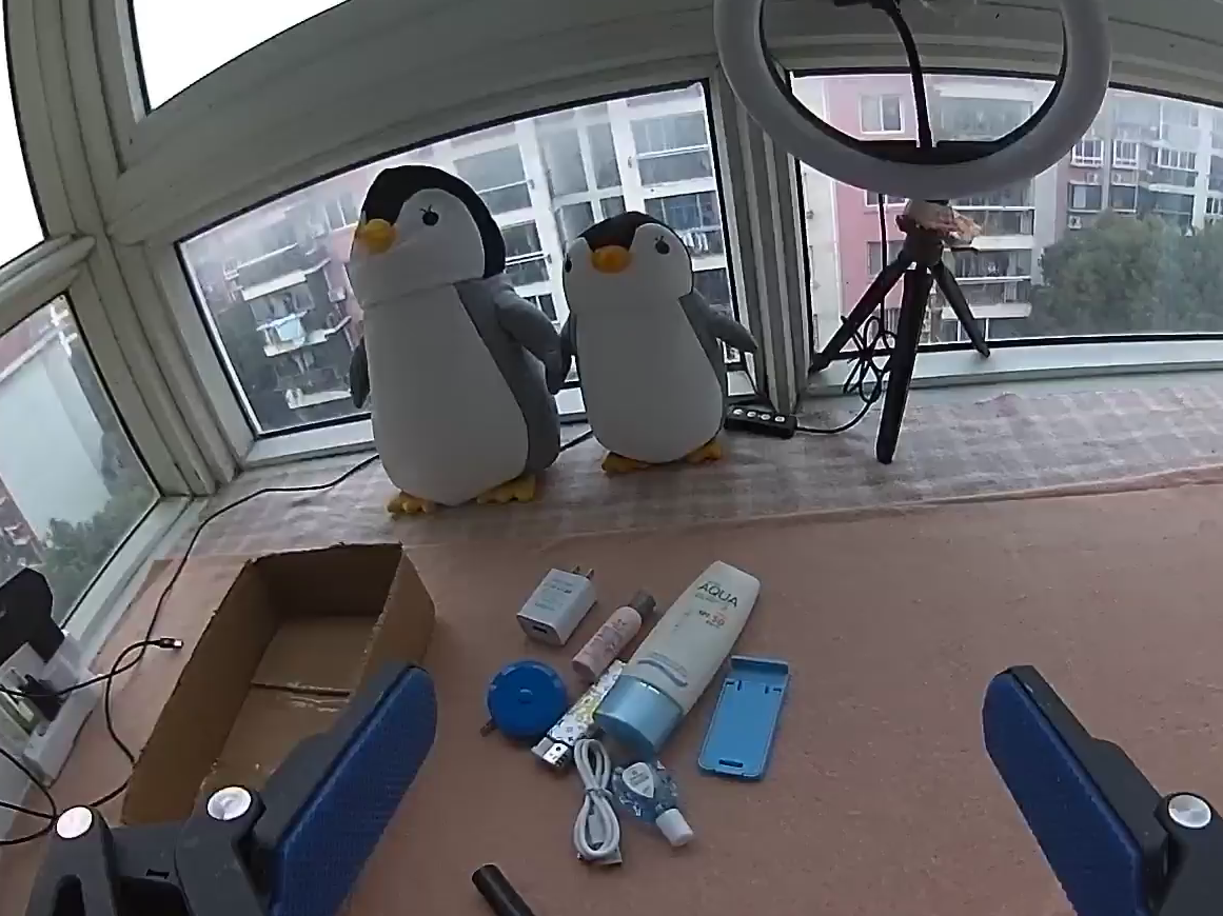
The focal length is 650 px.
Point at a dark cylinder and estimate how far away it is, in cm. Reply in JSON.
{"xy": [512, 907], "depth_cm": 26.2}
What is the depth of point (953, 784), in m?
0.301
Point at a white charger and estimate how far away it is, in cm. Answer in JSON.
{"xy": [554, 605], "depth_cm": 42.0}
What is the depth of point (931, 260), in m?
0.481
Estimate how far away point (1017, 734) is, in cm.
9.1
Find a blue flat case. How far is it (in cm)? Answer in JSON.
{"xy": [747, 716], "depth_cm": 35.5}
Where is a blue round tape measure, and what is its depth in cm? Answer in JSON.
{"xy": [526, 695], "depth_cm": 36.7}
